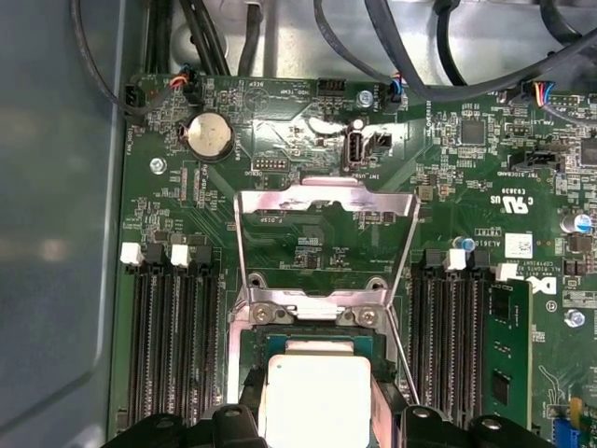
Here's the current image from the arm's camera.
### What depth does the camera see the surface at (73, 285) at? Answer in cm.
13.9 centimeters

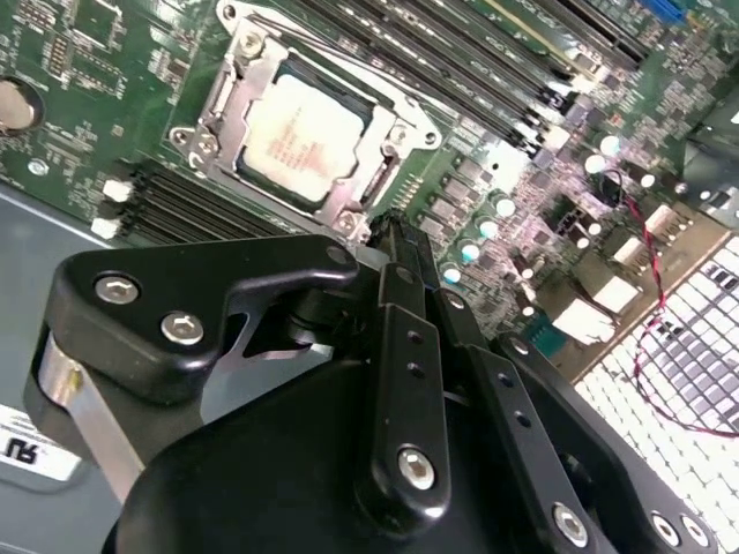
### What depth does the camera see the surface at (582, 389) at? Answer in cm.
21.2 centimeters

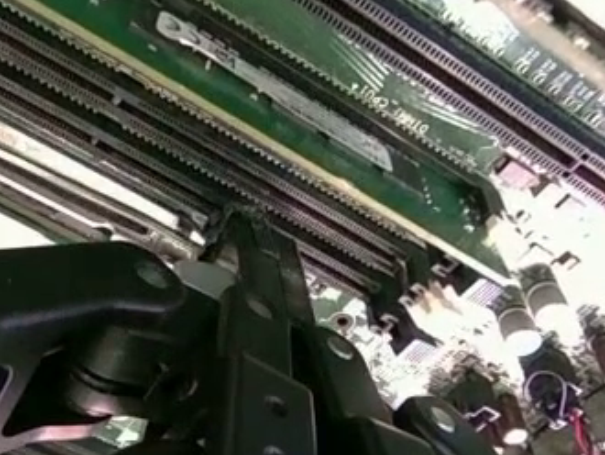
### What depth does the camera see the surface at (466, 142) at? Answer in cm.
15.5 centimeters

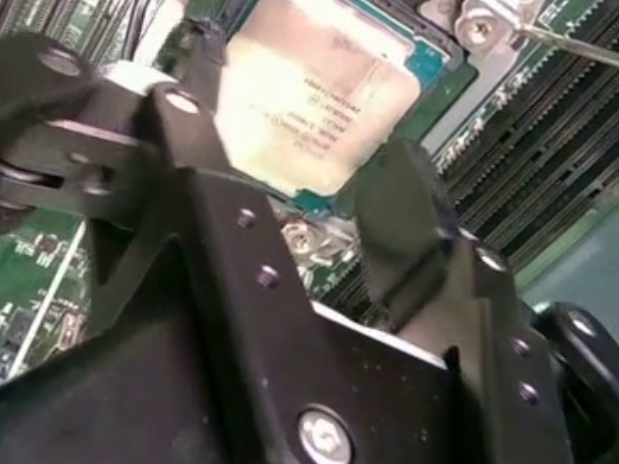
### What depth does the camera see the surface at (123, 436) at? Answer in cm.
6.3 centimeters

